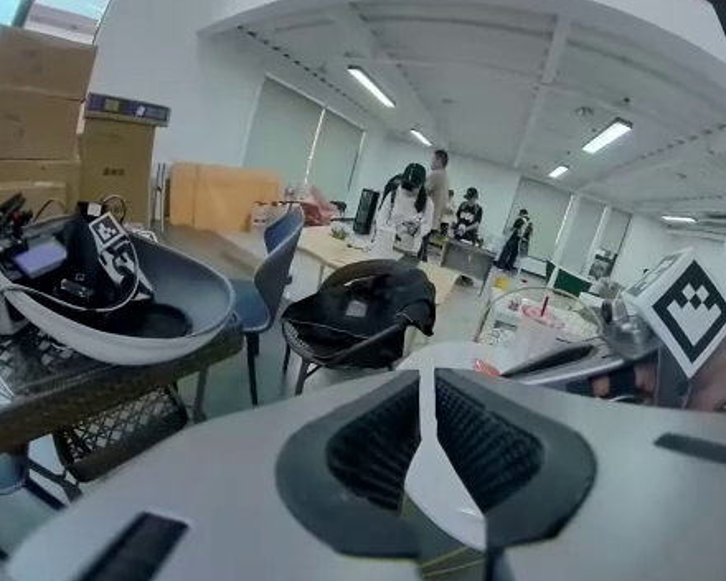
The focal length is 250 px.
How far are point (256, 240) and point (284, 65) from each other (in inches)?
107.50

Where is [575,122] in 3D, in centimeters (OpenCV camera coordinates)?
(254.9, -203.4, 189.1)

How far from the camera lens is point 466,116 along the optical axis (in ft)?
10.36

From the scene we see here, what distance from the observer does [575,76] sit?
118.9 centimetres

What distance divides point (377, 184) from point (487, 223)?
7.639 feet

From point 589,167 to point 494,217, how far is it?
6.777ft

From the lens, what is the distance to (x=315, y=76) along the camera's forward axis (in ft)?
11.27

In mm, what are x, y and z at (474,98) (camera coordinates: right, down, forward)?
(1387, -2574, 2471)

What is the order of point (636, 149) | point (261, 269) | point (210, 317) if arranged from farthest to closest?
point (636, 149), point (261, 269), point (210, 317)

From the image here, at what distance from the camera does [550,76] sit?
1.21m

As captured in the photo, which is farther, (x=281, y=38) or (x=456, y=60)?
(x=281, y=38)

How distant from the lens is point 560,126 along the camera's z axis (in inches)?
84.55

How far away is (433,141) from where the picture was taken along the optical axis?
4.00m

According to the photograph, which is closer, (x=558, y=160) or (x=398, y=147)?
(x=558, y=160)

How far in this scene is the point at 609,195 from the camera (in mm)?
2882

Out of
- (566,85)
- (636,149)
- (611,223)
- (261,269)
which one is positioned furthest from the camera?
(611,223)

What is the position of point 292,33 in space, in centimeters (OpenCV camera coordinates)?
(-108.0, -300.2, 212.4)

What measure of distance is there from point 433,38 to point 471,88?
988 mm

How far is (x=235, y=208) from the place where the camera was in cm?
355.5

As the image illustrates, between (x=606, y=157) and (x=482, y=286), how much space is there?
298.9cm

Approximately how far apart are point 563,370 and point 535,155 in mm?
4805

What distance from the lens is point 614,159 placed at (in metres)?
2.16

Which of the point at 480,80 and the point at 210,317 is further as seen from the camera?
the point at 480,80
